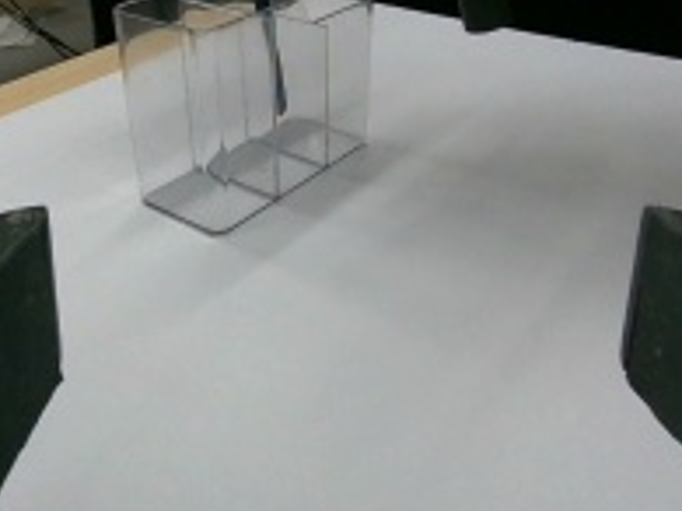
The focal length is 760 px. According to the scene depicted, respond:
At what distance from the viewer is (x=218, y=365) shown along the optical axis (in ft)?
0.958

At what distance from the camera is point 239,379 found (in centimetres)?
28.7

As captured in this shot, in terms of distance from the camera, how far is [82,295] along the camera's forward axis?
1.063 feet

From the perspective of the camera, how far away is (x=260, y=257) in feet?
1.154

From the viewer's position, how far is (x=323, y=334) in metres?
0.309

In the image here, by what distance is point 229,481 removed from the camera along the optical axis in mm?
249

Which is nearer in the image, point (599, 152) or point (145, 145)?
point (145, 145)

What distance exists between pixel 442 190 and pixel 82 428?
0.725 feet

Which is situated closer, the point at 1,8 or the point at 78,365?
the point at 78,365

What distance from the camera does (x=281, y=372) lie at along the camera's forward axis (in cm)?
29.0

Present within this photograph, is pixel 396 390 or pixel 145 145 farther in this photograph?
pixel 145 145

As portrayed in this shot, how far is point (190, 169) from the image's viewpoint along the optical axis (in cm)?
35.3

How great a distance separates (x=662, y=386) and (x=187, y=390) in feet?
0.686

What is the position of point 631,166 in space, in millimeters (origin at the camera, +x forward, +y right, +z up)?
(432, 160, 50)

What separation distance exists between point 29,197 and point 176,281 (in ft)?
0.381

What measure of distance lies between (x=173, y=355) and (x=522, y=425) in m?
0.132

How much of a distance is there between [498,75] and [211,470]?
1.256ft

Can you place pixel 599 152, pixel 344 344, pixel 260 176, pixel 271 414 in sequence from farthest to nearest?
pixel 599 152 → pixel 260 176 → pixel 344 344 → pixel 271 414

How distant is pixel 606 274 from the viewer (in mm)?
347

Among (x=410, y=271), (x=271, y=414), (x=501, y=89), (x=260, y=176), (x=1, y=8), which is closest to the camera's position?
(x=271, y=414)

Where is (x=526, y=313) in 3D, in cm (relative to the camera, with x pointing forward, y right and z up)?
(32.3, 7.6, -2.3)

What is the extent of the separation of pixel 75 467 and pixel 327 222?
0.174 m

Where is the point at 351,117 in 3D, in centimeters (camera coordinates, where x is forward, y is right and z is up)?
(42.0, 0.5, 7.7)
